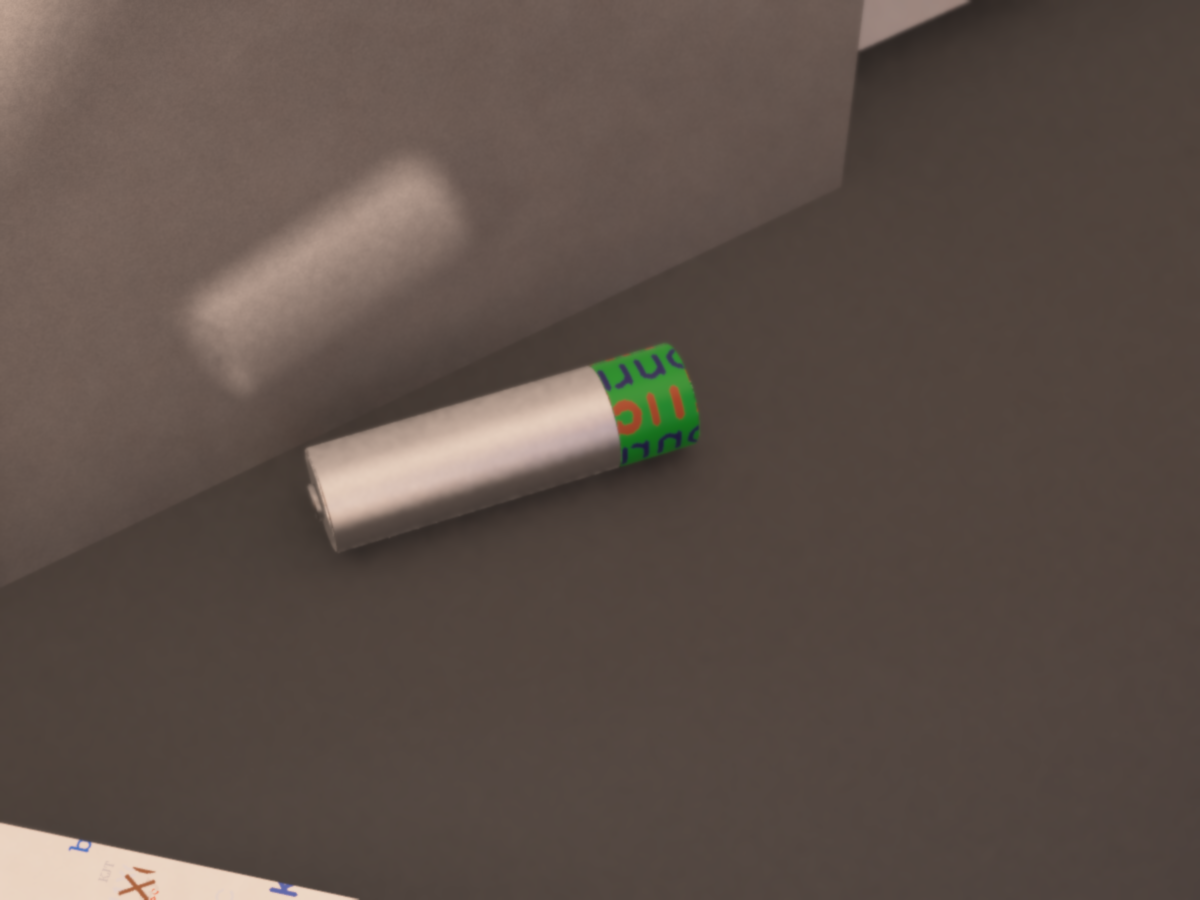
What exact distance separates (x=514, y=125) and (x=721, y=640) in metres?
0.09

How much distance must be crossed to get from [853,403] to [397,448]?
8.4 centimetres

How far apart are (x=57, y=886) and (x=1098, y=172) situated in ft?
0.78

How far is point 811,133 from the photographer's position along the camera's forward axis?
0.36 meters

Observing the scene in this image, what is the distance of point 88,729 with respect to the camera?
30.6 centimetres

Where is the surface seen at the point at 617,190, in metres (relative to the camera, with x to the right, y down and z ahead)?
(0.003, -0.046, 0.341)

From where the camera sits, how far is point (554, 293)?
35.1 centimetres

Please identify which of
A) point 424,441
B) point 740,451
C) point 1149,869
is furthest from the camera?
point 740,451

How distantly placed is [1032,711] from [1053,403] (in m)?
0.06

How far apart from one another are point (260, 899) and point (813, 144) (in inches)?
6.92

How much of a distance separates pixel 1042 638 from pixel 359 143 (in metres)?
0.14

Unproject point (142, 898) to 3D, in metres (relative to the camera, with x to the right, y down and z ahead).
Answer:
(-0.064, 0.063, 0.271)

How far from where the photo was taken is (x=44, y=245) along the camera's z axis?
0.908ft

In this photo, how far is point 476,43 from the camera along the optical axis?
0.973 feet

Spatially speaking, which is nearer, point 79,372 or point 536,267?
point 79,372

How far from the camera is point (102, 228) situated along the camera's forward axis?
280 millimetres

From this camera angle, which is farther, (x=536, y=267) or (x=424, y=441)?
(x=536, y=267)

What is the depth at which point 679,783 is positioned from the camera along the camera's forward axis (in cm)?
29.9

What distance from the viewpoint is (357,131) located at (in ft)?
0.97

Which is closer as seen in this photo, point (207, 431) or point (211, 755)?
point (211, 755)

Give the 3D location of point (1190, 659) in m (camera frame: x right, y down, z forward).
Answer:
(0.096, 0.034, 0.312)

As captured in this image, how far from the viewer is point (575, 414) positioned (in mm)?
322

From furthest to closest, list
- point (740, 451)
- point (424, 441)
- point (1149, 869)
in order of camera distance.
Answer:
point (740, 451) → point (424, 441) → point (1149, 869)
